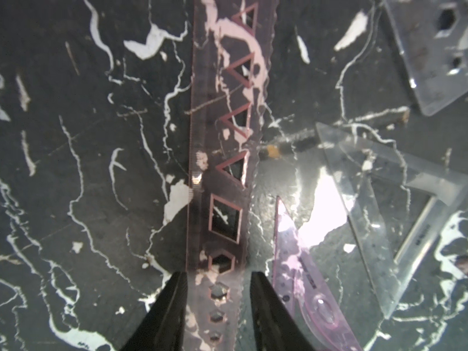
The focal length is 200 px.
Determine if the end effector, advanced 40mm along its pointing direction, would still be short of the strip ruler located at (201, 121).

no

